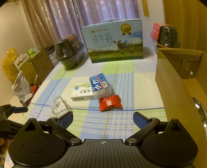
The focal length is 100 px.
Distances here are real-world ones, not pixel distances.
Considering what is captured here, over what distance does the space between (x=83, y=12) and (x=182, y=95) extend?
4.811ft

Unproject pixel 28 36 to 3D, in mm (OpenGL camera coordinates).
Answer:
(-1451, 1010, -1230)

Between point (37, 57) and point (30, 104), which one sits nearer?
point (30, 104)

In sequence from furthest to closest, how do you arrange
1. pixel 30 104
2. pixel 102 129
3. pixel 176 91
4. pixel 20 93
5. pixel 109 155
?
pixel 20 93, pixel 30 104, pixel 102 129, pixel 176 91, pixel 109 155

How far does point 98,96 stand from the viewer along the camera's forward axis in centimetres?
29.0

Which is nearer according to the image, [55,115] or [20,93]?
[55,115]

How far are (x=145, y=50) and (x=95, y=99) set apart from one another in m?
0.423

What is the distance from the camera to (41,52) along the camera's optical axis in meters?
1.044

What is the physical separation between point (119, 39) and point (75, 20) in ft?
3.710

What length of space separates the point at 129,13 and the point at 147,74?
3.669ft

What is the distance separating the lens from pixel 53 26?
114.0 centimetres

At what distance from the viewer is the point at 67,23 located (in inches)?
44.84

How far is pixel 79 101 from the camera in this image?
0.338 m

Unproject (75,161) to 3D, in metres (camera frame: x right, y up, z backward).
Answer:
(-0.014, -0.037, -0.039)

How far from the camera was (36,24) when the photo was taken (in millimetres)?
1133

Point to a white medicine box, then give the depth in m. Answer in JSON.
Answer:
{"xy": [83, 92], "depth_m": 0.330}

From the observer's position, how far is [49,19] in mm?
1045

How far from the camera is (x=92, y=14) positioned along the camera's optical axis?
1041 mm
